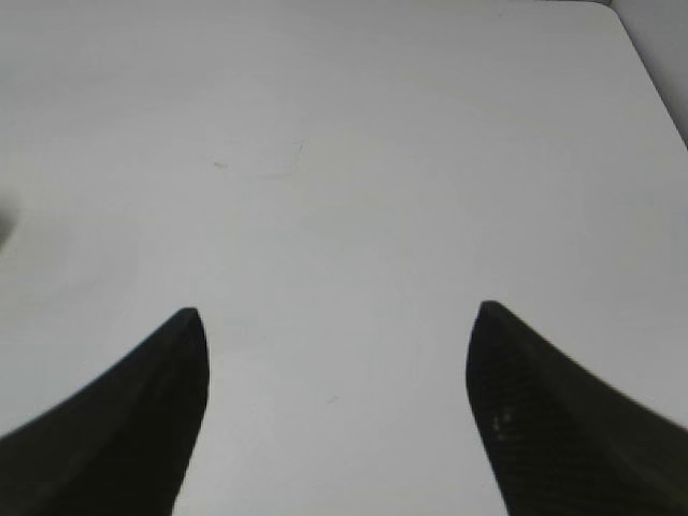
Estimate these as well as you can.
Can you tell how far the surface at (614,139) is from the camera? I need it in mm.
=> 454
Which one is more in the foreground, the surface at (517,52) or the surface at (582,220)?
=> surface at (582,220)
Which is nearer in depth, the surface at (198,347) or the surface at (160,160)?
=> surface at (198,347)
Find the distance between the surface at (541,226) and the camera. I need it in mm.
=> 400
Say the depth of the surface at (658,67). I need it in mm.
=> 516
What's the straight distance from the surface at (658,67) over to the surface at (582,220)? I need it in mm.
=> 228
